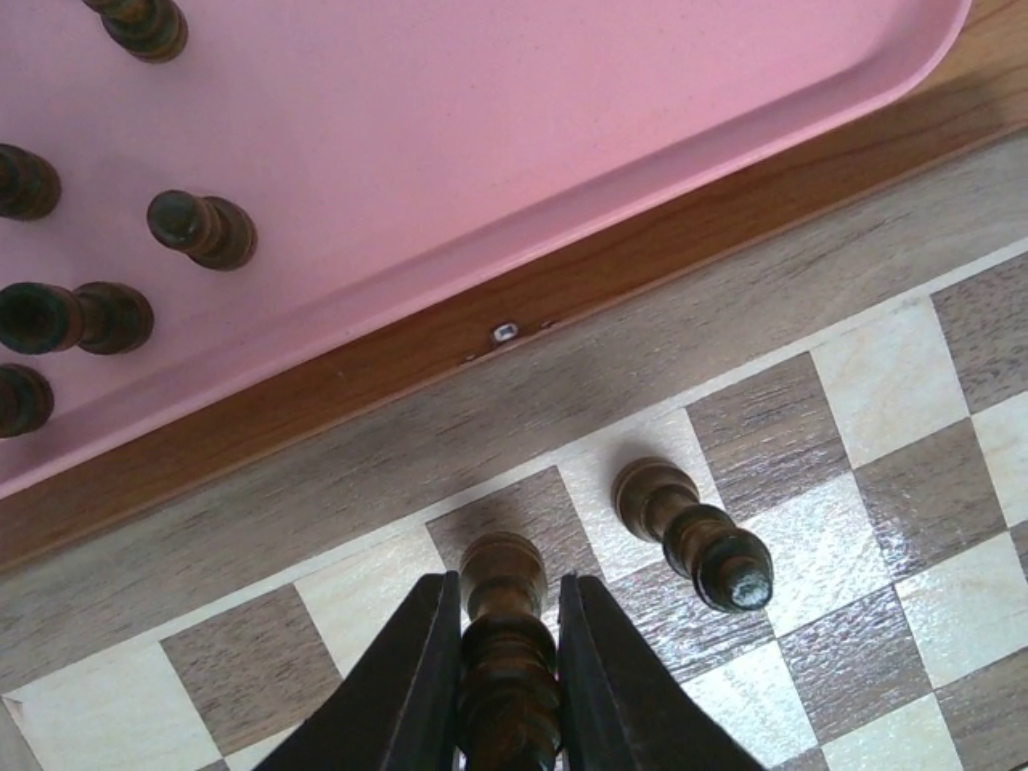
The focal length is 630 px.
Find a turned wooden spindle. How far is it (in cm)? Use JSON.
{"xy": [718, 554], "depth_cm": 9.3}
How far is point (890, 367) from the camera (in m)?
0.140
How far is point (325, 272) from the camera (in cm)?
14.8
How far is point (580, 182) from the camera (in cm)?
15.1
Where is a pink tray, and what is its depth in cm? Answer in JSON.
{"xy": [412, 148], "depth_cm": 14.7}
